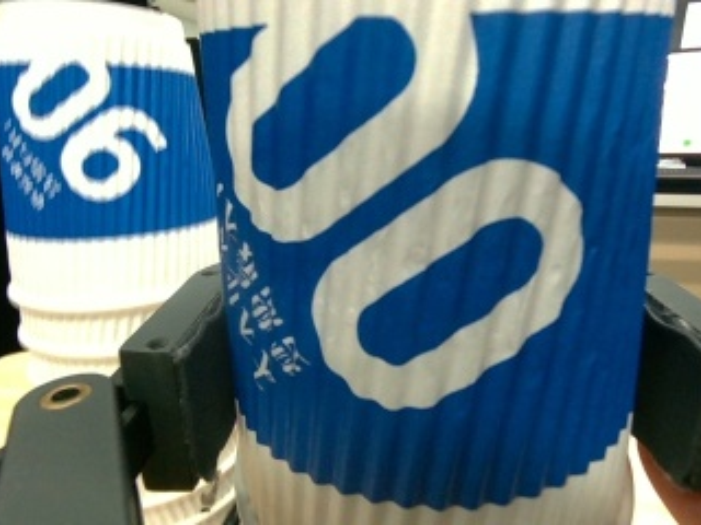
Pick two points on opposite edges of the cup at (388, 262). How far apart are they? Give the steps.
Physical span ≈ 5.2 cm
Opposite edges: (226, 262), (645, 262)
Apparent span = 645 - 226 = 419 px
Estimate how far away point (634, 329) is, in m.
0.061
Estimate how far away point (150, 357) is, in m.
0.064
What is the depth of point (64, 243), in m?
0.146
